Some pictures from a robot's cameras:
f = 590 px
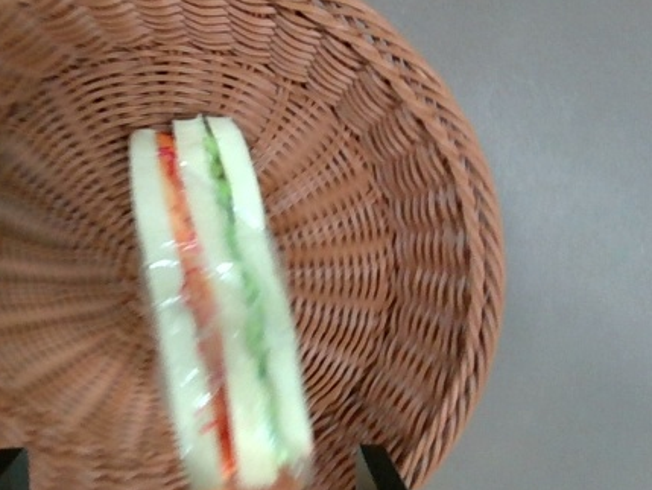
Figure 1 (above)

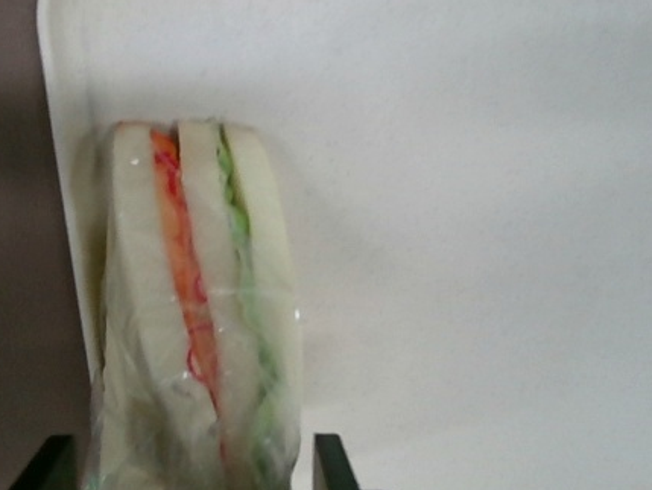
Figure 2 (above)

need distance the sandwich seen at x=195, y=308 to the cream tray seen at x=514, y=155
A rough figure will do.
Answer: Approximately 14 cm
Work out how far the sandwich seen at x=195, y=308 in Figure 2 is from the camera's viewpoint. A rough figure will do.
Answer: Approximately 15 cm
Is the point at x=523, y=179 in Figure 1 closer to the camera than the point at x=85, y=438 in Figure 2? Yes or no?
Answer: No
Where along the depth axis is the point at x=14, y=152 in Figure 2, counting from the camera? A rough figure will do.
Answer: Approximately 19 cm
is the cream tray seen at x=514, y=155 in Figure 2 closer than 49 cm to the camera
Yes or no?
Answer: Yes
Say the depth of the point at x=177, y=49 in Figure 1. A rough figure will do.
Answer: Approximately 26 cm
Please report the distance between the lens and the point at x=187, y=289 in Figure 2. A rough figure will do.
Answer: Approximately 15 cm
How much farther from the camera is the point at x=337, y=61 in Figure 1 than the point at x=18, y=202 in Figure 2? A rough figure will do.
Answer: 5 cm
